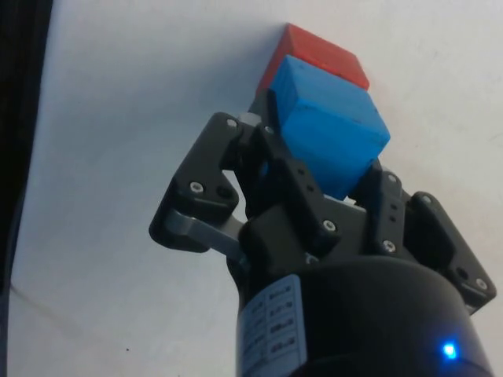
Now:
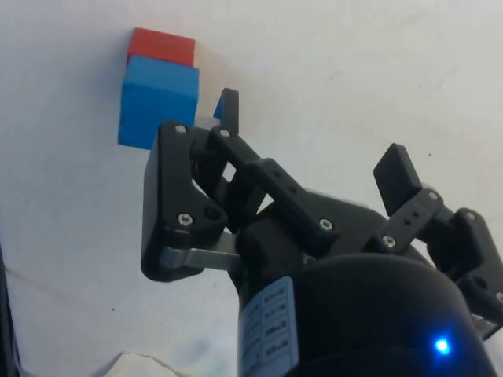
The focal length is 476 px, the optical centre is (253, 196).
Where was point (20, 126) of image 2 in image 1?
[94, 114]
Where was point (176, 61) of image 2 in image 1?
[350, 79]
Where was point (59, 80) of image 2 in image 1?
[165, 68]
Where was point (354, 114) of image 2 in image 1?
[502, 184]
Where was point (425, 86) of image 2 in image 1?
out of view
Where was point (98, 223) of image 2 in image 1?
[147, 248]
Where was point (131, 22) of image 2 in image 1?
[283, 16]
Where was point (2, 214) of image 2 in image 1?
[31, 215]
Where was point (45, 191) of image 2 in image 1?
[97, 198]
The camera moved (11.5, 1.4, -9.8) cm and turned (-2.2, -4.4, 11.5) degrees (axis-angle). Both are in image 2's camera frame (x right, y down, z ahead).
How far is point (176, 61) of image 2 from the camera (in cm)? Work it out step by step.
Same point in image 1: (350, 79)
Lens distortion: small
Corrected for the turn = (350, 79) rotated by (2.2, 4.4, -11.5) degrees = (362, 36)
Parallax in x = 362 - 176 = 186 px
Pixels from centre = 362 - 253 = 109 px
Depth = (focal length × move right - pixels from centre × move ahead) / parallax = (476 × 11.5 - 109 × (-9.8)) / 186 = (5474 - (-1068.2)) / 186 = 6542.2 / 186 = 35.2 cm
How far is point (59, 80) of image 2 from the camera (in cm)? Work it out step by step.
Same point in image 1: (165, 68)
Lens distortion: small
Corrected for the turn = (165, 68) rotated by (2.2, 4.4, -11.5) degrees = (176, 67)
Parallax in x = 176 - 59 = 117 px
Pixels from centre = 176 - 253 = -77 px
Depth = (focal length × move right - pixels from centre × move ahead) / parallax = (476 × 11.5 - (-77) × (-9.8)) / 117 = (5474 - 754.6) / 117 = 4719.4 / 117 = 40.3 cm
